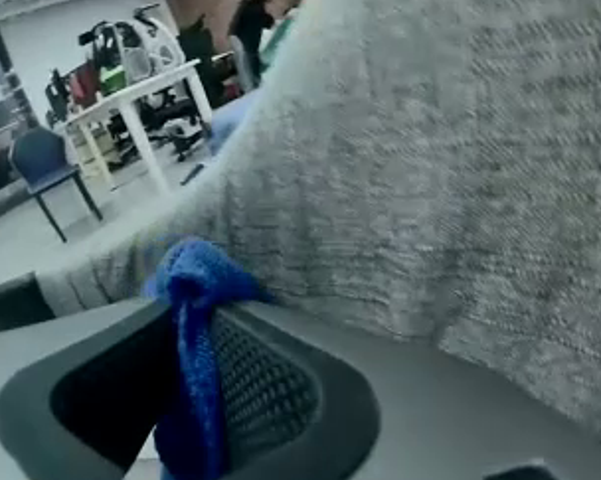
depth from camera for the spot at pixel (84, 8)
Depth: 2.87 m.
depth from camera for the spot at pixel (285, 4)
Depth: 3.30 m.
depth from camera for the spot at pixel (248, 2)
Depth: 2.70 m.
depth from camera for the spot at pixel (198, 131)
Depth: 2.58 m.
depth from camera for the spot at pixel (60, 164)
Depth: 1.77 m.
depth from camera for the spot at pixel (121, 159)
Depth: 3.20 m.
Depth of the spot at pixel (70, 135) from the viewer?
Roughly 2.63 m.
